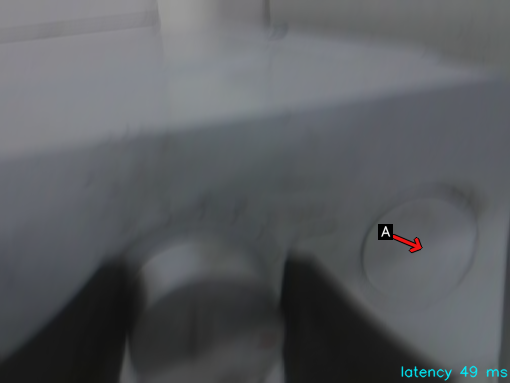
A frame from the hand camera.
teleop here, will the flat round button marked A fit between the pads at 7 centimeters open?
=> yes
